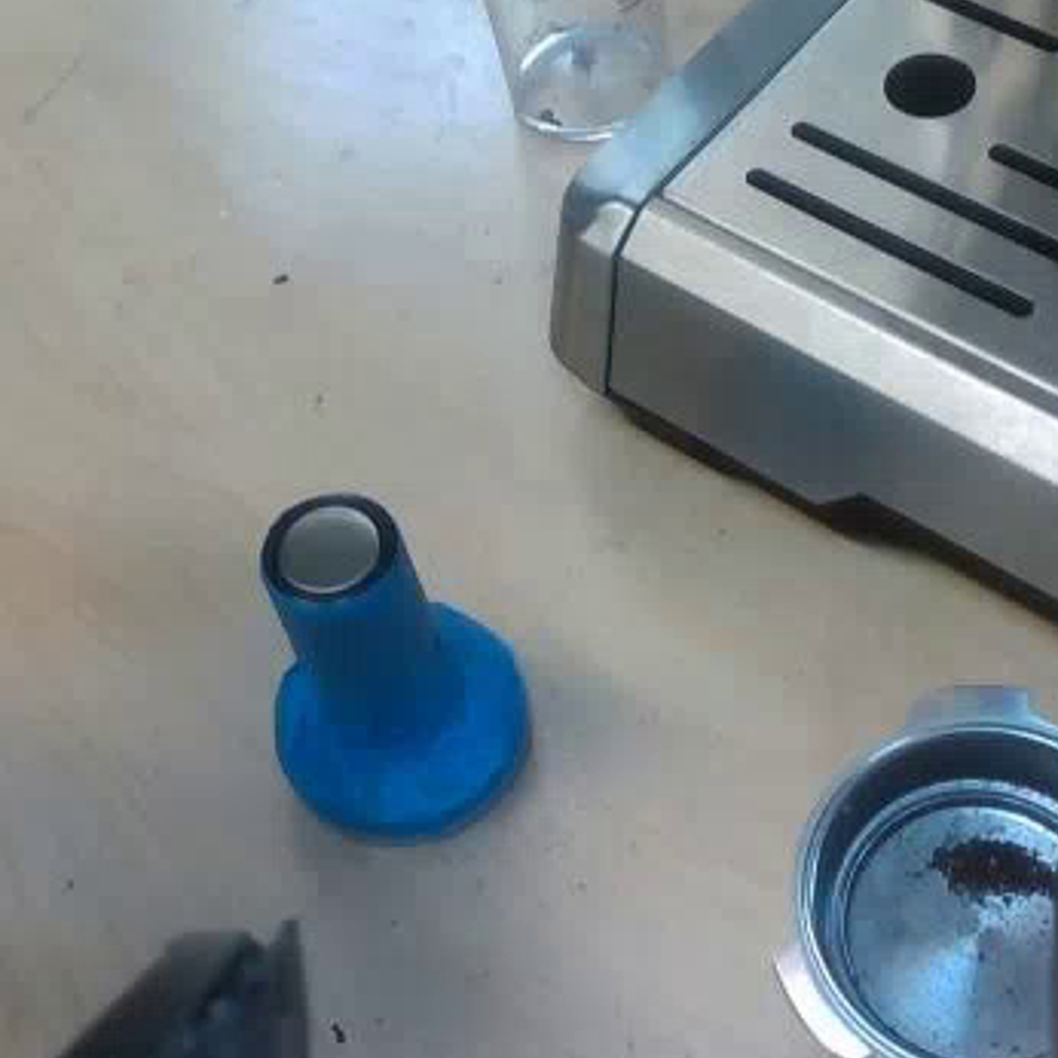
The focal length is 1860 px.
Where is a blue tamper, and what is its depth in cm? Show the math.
Pixel: (383, 686)
Endpoints: (282, 673), (513, 653)
Size in the image = √((513 - 282)² + (673 - 653)²) = 232 px
Actual size ≈ 4.6 cm
Depth = focal length × actual size / size in the image = 1860 × 4.6 / 232 = 36.9 cm
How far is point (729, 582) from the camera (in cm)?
39.5
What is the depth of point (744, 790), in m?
0.37
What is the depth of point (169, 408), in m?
0.44
